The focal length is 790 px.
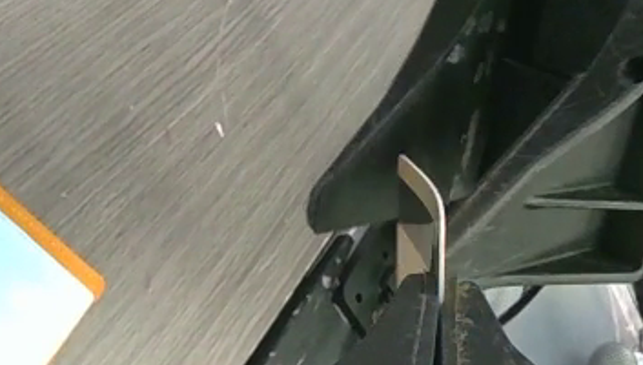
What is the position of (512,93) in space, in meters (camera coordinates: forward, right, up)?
(0.245, 0.061, 0.028)

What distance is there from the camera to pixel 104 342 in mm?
356

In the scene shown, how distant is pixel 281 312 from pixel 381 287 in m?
0.084

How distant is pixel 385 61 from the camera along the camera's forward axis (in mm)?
563

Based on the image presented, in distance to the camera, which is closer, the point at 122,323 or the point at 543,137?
the point at 543,137

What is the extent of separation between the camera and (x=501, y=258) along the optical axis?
0.203m

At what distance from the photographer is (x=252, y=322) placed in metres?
0.422

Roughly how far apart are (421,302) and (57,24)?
0.288 meters

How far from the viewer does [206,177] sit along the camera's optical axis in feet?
1.366

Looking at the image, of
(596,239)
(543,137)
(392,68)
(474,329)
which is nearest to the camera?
(474,329)

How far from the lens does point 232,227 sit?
0.423 m

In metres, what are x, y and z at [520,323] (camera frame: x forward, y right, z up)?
(0.649, 0.169, -0.120)

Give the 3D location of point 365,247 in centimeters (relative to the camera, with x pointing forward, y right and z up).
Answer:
(49.5, 2.9, -4.1)

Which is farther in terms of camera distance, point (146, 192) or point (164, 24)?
point (164, 24)

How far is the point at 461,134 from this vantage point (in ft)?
0.808

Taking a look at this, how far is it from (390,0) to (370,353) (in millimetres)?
507

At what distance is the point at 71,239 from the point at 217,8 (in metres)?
0.158

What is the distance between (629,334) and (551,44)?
2.288ft

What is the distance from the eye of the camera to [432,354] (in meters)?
0.101

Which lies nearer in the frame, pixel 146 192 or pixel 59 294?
pixel 59 294

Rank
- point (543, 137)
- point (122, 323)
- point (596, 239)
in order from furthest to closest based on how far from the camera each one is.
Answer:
1. point (122, 323)
2. point (596, 239)
3. point (543, 137)

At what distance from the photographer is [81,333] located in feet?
1.141

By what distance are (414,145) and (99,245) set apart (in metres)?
0.181
